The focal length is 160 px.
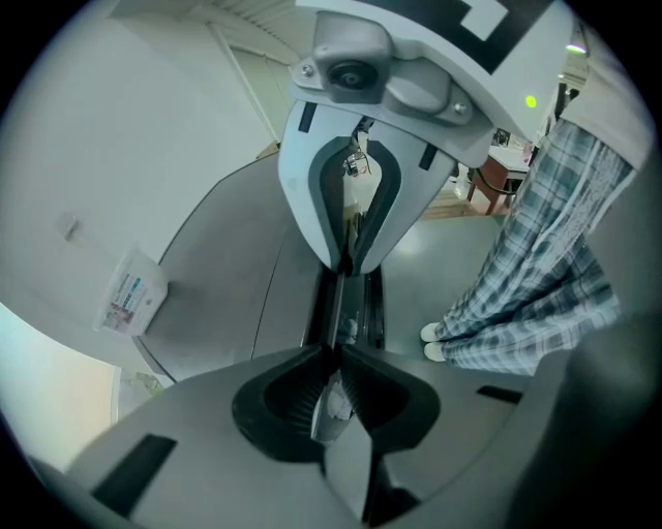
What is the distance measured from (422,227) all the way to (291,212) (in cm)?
137.0

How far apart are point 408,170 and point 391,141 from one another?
0.061 feet

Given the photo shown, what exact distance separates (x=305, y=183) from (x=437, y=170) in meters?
0.077

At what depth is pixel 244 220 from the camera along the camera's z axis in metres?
0.223

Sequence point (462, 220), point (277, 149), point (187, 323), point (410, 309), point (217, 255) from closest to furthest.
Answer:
point (187, 323) → point (217, 255) → point (410, 309) → point (462, 220) → point (277, 149)

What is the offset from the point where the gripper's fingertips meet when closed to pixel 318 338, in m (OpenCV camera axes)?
(-0.017, 0.004, 0.011)

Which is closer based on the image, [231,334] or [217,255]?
[231,334]

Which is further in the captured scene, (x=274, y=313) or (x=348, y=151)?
(x=274, y=313)

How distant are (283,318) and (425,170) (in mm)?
137

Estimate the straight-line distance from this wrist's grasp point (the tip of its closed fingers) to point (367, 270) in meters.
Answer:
0.057

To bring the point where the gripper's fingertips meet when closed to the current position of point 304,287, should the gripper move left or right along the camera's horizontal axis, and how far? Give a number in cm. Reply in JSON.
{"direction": "left", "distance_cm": 2.8}

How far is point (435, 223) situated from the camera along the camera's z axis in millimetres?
1192

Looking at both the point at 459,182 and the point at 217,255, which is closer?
the point at 217,255

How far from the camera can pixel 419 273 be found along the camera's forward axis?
1012 millimetres

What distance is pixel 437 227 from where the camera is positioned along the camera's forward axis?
1167mm

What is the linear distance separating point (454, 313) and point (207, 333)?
34.10 inches

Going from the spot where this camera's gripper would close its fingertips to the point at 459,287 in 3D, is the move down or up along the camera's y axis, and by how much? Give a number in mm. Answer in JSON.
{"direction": "down", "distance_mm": 80}

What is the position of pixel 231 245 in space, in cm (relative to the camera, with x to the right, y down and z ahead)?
(-13.8, -3.2, 20.0)

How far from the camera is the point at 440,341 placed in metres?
0.738

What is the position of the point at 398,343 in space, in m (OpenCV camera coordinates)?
(0.413, 0.448, 0.824)

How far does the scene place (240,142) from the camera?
105.9cm

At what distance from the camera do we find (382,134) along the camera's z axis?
6.5 centimetres

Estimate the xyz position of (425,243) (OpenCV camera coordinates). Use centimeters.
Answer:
(77.3, -19.6, 112.3)

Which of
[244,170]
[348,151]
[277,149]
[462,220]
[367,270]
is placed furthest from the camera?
[277,149]

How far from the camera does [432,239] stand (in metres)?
1.120

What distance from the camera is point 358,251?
4.44 inches

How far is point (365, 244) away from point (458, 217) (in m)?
1.618
